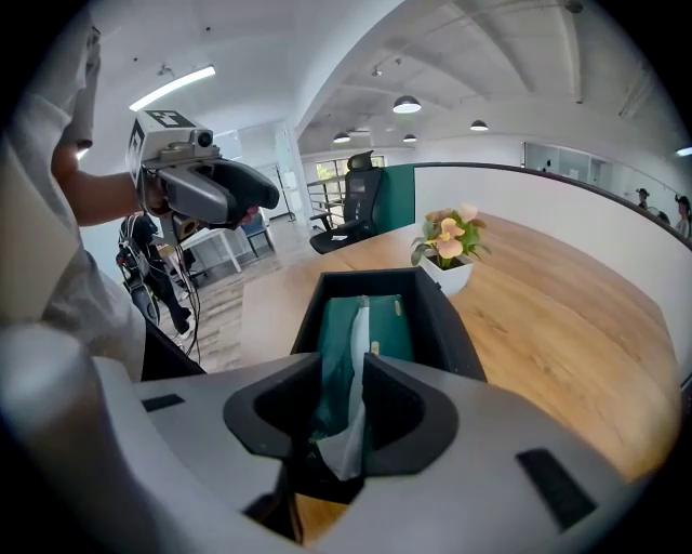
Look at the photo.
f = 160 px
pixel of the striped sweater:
No striped sweater in this image
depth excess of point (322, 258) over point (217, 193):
35.3 cm
